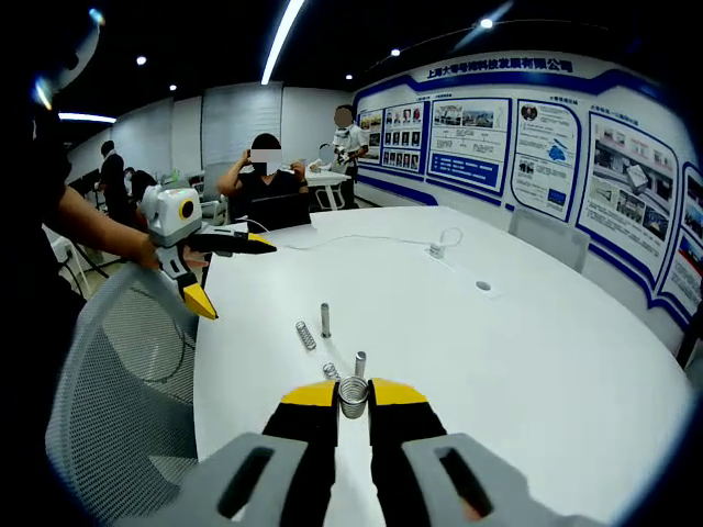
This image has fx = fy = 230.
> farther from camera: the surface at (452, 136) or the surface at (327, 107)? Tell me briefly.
Probably the surface at (327, 107).
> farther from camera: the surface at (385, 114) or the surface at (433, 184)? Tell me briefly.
Probably the surface at (385, 114).
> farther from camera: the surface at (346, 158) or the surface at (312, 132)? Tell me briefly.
Probably the surface at (312, 132).
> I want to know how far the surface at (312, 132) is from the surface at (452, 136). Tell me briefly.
roughly 9.9 feet
